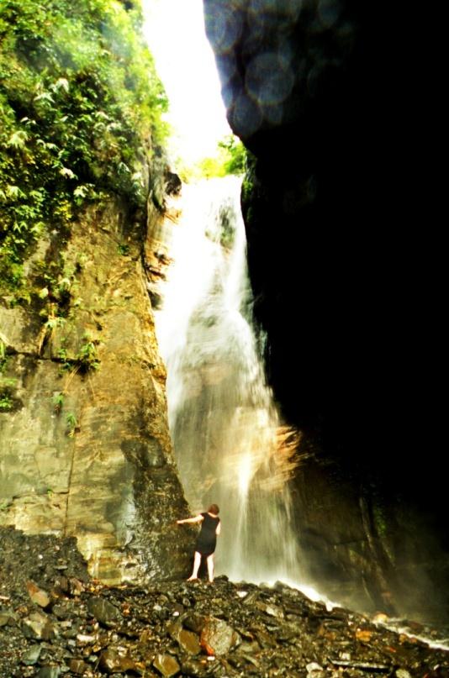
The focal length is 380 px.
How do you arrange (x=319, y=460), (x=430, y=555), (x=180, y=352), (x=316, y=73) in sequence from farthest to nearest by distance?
(x=180, y=352) → (x=319, y=460) → (x=430, y=555) → (x=316, y=73)

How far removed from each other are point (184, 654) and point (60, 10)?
12.6 metres

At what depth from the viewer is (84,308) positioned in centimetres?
726

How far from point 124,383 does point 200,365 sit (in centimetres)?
520

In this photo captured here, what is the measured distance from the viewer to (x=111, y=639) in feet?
12.7

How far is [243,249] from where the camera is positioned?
579 inches

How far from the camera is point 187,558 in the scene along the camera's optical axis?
581 cm

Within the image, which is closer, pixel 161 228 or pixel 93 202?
pixel 93 202

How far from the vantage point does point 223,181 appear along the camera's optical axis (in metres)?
18.1

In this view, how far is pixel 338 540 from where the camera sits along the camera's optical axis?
8523mm

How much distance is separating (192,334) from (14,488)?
308 inches

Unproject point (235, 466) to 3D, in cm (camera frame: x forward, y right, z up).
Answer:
(1027, 31, -348)

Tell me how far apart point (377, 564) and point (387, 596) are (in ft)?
1.86

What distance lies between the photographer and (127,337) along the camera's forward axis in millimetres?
7379

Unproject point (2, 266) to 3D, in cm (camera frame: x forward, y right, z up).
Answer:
(653, -385, 125)

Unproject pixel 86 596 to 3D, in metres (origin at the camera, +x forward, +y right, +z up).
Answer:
(4.53, -1.66, -3.09)

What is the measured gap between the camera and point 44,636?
3.72 metres

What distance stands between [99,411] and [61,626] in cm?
313

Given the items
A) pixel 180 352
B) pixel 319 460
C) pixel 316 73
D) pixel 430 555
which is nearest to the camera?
pixel 316 73

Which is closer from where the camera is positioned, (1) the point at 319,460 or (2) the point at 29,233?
(2) the point at 29,233

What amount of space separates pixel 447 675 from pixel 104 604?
3.89 metres

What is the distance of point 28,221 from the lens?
7.01 m

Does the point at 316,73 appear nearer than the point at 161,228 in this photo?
Yes
